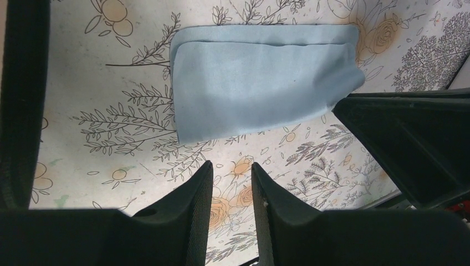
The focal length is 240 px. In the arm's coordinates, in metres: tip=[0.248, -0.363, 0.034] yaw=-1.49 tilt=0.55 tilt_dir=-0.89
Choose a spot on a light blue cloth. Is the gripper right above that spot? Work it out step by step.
Light blue cloth: at (253, 87)
Where the gripper would land: (215, 143)
Gap right in the picture ~ 0.028 m
Gap up in the picture ~ 0.037 m
Picture right, in the arm's axes = (cos(yaw), sin(yaw)) = (cos(-1.49), sin(-1.49)) = (0.081, -0.997)
Picture up, in the arm's axes = (-sin(yaw), cos(yaw)) = (0.997, 0.081)
Move = gap right * picture right + gap up * picture up = 0.028 * (0.081, -0.997) + 0.037 * (0.997, 0.081) = (0.039, -0.025) m
Target = tip + move = (0.248, -0.363) + (0.039, -0.025) = (0.287, -0.388) m
Length of the move = sqrt(0.039**2 + (-0.025)**2) = 0.046 m
Lined up (within 0.02 m)? 0.046 >= 0.02, so no
